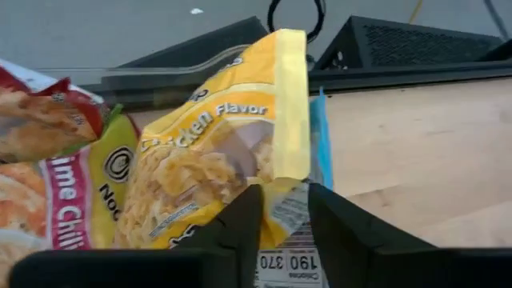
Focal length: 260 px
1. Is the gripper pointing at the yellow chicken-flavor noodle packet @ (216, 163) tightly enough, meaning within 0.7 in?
no
